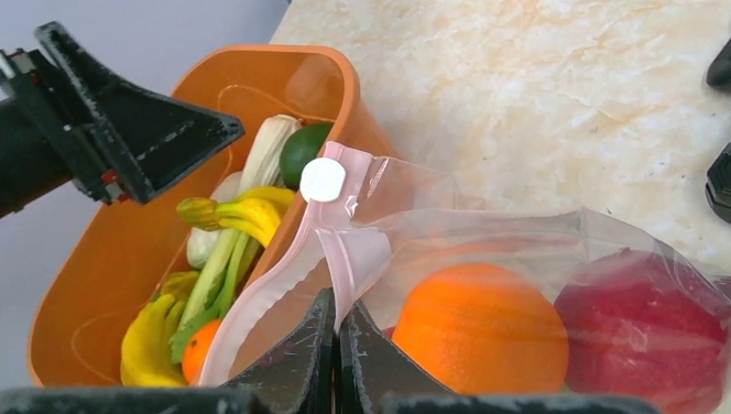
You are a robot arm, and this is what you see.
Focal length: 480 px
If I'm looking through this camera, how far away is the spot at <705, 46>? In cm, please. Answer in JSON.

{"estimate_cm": 42.6}

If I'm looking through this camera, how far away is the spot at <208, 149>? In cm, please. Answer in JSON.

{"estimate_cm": 29.9}

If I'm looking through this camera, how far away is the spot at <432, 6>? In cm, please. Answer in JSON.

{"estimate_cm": 64.1}

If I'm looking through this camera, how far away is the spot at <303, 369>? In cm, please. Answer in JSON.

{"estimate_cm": 8.3}

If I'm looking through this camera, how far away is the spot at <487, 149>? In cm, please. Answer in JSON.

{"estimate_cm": 49.1}

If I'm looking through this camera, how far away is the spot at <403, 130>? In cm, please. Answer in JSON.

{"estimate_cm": 56.3}

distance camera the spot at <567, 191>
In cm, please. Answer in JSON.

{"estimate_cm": 42.7}

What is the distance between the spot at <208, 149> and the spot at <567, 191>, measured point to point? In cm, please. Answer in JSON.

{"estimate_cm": 30.6}

